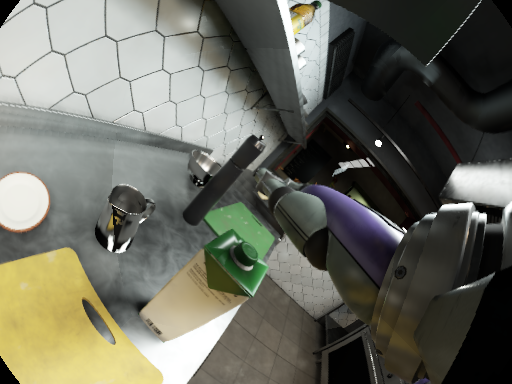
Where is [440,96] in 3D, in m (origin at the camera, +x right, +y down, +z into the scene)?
(1.282, -0.664, 0.674)

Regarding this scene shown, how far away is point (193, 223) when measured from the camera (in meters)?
0.517

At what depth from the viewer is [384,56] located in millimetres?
858

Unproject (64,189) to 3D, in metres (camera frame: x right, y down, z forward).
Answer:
(-0.404, -0.005, 0.234)

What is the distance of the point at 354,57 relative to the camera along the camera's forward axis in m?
1.485

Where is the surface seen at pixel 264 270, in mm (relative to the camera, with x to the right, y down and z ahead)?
(10, 91, 198)

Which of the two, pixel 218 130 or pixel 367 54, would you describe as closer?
pixel 218 130

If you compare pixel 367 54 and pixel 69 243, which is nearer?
pixel 69 243

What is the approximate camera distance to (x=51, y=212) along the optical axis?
0.183 metres

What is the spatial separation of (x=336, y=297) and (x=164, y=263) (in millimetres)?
2510

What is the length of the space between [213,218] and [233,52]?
0.665 m

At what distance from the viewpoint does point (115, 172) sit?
1.334 feet

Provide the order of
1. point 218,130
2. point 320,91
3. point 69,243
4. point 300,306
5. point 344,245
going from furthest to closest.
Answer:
point 300,306 > point 320,91 > point 218,130 > point 69,243 > point 344,245

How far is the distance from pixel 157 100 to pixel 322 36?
3.565ft

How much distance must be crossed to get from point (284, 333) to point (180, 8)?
2457 millimetres

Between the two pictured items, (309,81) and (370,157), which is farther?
(370,157)

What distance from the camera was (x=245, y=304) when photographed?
1583 millimetres

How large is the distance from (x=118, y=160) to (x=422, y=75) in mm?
1721

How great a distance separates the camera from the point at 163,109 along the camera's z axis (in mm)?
593

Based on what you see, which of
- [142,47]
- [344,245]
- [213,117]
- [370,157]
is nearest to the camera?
[344,245]

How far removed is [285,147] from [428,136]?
188.3cm

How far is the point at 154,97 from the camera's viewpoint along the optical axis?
1.694 ft

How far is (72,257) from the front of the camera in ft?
0.571
